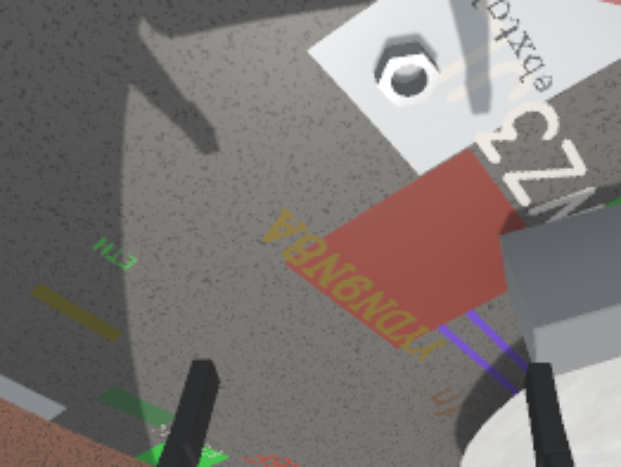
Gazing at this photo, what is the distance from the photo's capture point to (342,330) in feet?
0.83

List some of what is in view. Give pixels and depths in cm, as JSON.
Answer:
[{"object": "nut", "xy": [413, 86], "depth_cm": 17.1}, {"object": "block", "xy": [596, 285], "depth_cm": 18.8}]

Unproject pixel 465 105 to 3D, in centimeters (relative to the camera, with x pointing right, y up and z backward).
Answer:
(4.7, 4.1, -18.0)

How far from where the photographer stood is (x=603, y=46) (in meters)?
0.16

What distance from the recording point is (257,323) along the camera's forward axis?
248mm

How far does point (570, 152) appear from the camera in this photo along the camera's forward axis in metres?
0.19

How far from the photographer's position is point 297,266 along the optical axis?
22.6 cm

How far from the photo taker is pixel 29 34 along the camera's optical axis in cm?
15.5

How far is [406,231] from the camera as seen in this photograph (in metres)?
0.22

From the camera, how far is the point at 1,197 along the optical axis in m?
0.19
